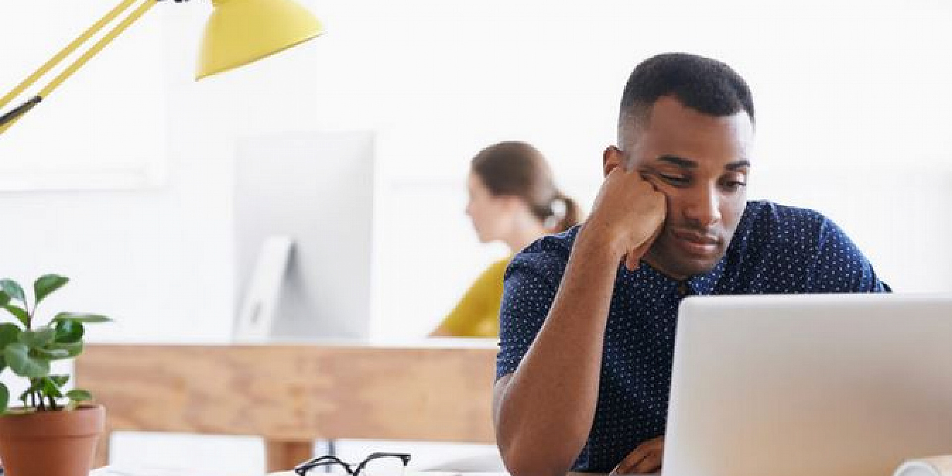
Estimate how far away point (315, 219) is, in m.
3.759
